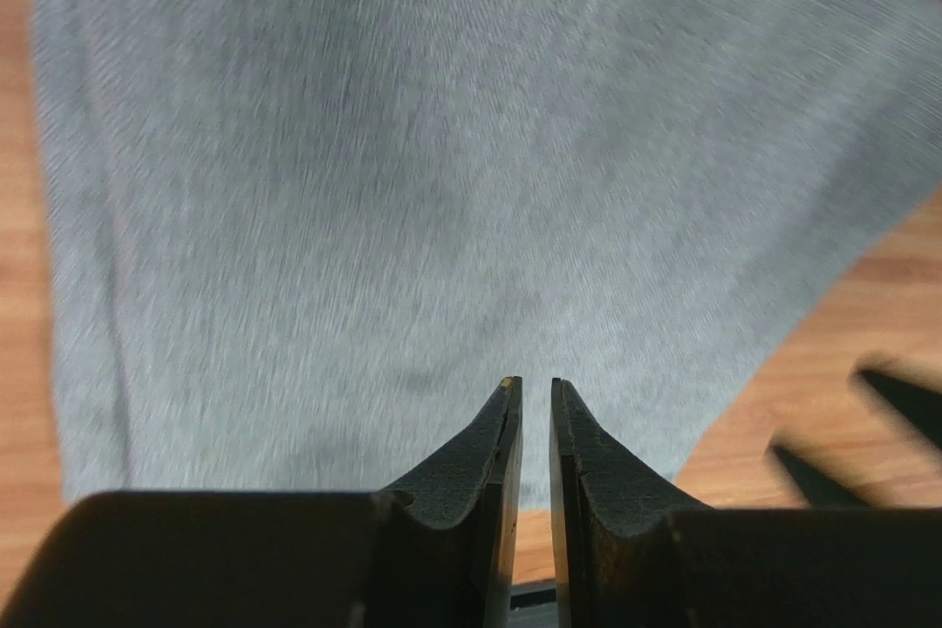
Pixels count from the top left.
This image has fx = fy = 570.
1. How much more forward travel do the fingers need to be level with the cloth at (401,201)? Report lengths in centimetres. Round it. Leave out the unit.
6
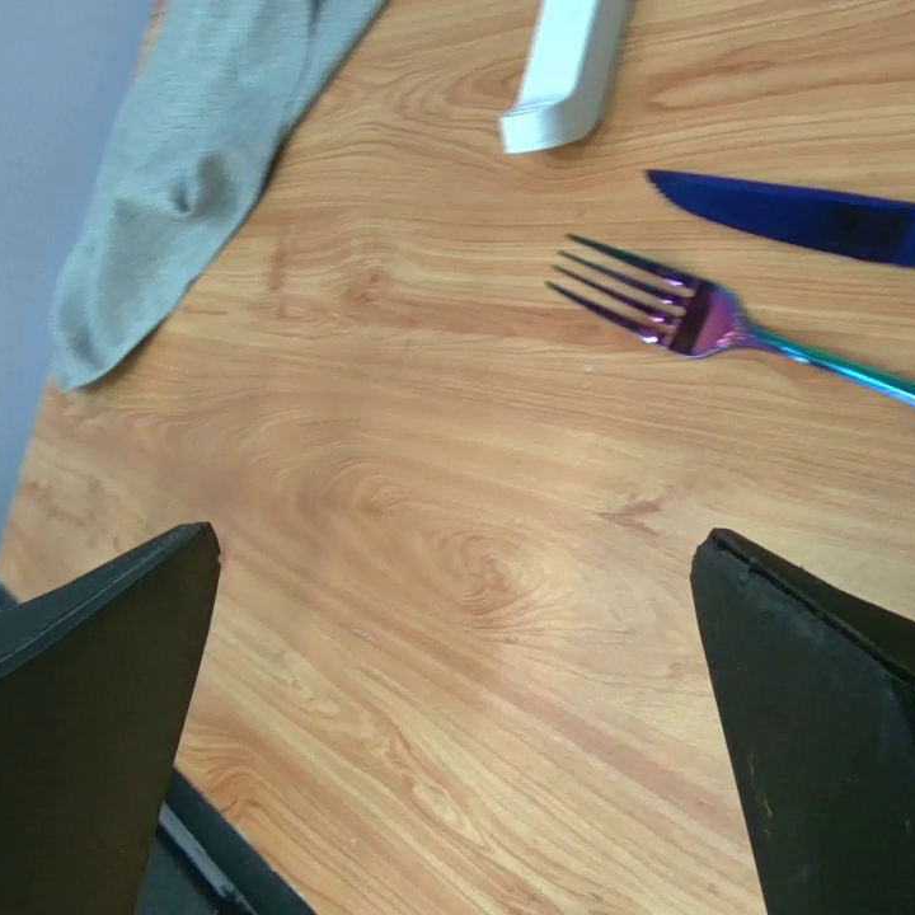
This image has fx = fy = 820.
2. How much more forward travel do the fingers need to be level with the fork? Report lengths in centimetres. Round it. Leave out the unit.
14
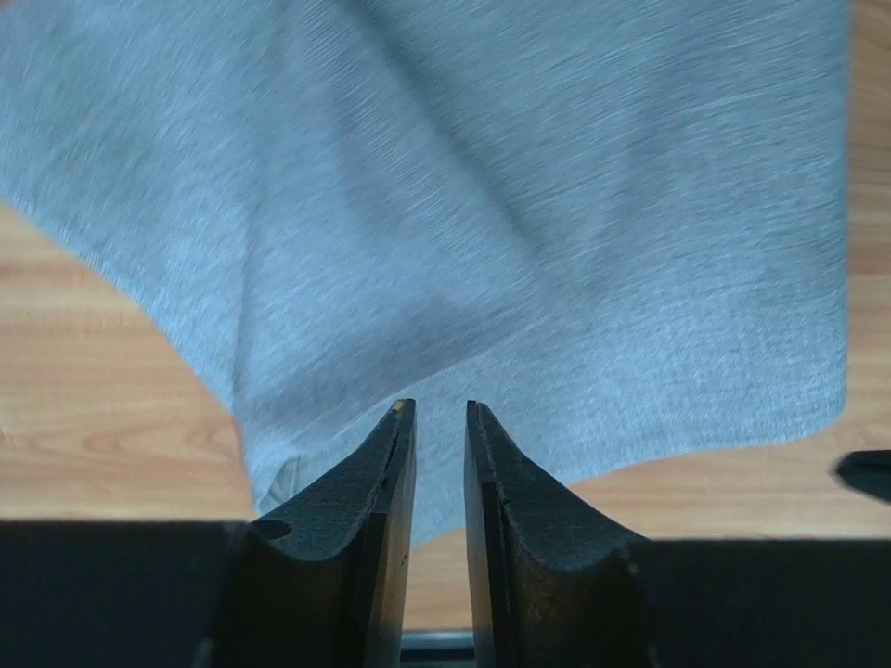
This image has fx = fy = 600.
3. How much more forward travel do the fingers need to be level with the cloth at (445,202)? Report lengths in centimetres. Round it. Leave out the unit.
8
